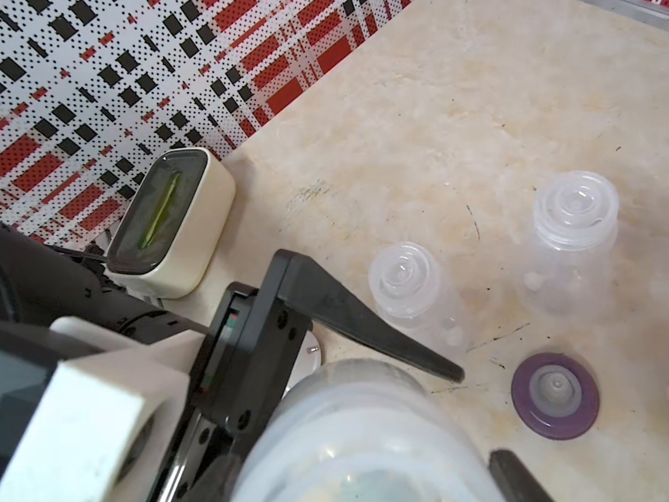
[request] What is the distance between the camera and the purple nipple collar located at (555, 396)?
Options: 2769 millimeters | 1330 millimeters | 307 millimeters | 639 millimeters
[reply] 307 millimeters
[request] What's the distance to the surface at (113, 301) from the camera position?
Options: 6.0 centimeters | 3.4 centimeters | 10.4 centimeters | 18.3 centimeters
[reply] 18.3 centimeters
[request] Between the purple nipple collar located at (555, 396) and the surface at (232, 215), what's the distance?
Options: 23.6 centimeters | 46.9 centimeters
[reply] 46.9 centimeters
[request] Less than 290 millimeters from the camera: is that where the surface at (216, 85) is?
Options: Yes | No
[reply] No
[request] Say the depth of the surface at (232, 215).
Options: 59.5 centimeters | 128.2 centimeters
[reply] 59.5 centimeters
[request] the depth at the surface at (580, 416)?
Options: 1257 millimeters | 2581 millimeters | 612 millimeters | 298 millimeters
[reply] 298 millimeters
